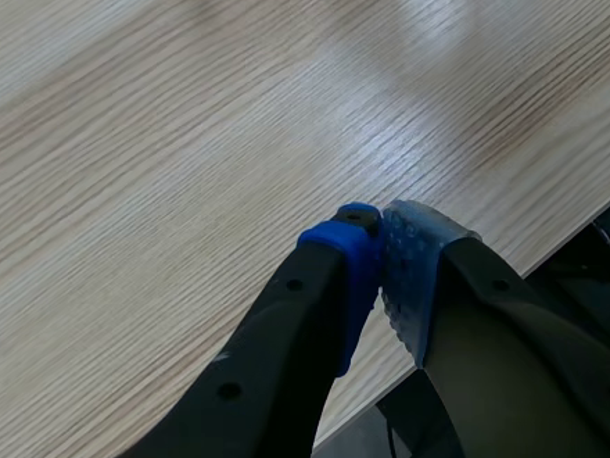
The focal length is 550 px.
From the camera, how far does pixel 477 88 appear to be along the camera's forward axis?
20.4cm

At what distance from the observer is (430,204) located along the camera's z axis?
0.193 m

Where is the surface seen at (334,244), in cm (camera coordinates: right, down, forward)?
(0.6, 0.3, 10.1)

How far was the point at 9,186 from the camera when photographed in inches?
9.34

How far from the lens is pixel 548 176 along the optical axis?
18.7 cm

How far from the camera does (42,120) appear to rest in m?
0.246

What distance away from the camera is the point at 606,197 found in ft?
0.591

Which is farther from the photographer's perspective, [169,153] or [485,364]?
[169,153]

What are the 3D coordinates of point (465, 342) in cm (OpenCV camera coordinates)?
(2.6, 1.8, 8.8)

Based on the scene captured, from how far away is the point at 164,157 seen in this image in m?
0.225

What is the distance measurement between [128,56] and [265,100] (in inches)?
2.88

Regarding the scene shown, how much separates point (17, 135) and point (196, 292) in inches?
4.63

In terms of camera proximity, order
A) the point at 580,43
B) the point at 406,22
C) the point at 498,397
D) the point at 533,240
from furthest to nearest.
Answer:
the point at 406,22 > the point at 580,43 > the point at 533,240 > the point at 498,397

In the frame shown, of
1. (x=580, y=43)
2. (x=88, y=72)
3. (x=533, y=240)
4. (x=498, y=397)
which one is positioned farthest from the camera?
(x=88, y=72)

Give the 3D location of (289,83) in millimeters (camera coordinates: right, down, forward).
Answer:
(-6, -60, 224)

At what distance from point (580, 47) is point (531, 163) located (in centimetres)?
5.4

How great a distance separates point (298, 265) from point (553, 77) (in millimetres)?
155

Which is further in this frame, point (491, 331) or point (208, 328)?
point (208, 328)

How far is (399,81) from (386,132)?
0.024 meters

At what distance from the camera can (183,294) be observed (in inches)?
7.99

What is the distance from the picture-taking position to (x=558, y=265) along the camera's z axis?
38.4 cm

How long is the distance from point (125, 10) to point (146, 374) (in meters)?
0.169

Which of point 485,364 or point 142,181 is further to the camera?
point 142,181
